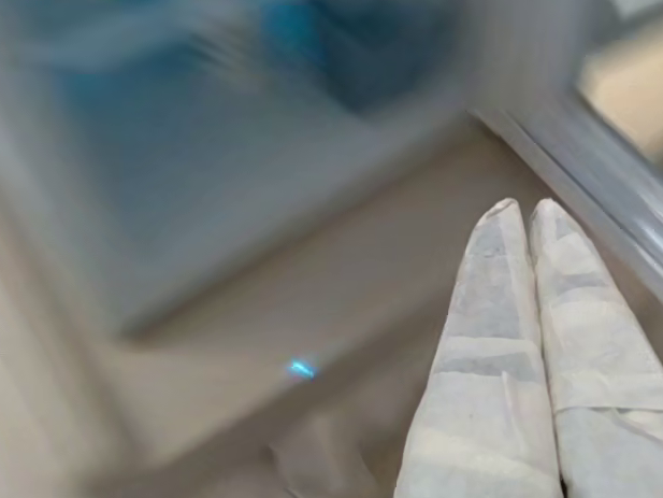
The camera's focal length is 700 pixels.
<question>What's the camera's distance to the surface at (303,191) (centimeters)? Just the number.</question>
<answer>53.9</answer>
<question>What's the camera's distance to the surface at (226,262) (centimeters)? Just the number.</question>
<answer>52.7</answer>
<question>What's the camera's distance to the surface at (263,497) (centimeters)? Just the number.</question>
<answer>95.1</answer>
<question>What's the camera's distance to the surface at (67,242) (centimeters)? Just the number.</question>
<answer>43.2</answer>
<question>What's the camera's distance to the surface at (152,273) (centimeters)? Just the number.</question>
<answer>49.5</answer>
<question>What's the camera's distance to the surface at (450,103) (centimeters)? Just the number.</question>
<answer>59.3</answer>
